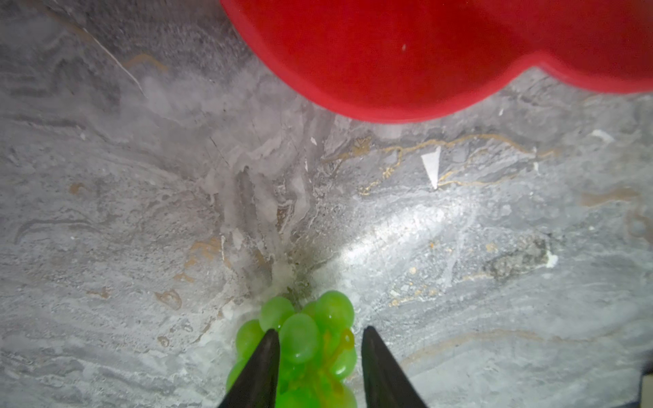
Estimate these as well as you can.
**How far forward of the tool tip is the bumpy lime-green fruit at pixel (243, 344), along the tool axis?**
approx. 0.8 inches

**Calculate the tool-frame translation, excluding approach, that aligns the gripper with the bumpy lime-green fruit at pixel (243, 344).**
left: 1.7 inches, down: 1.4 inches

